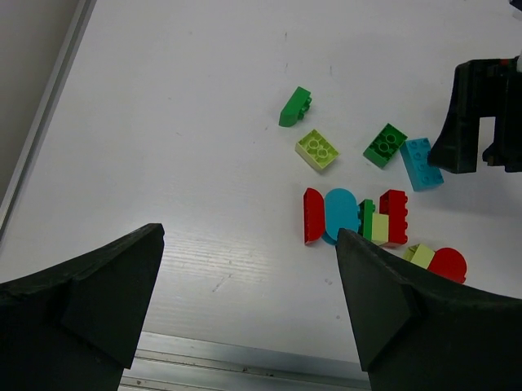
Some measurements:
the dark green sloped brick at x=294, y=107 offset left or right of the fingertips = 0.05 meters to the right
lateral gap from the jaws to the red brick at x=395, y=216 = 0.16 meters to the right
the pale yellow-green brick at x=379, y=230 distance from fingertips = 0.25 meters
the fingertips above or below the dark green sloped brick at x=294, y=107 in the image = below
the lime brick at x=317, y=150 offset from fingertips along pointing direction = 0.22 meters
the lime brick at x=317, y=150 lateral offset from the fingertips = 0.07 meters to the right
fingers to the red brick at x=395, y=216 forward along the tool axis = 0.14 meters
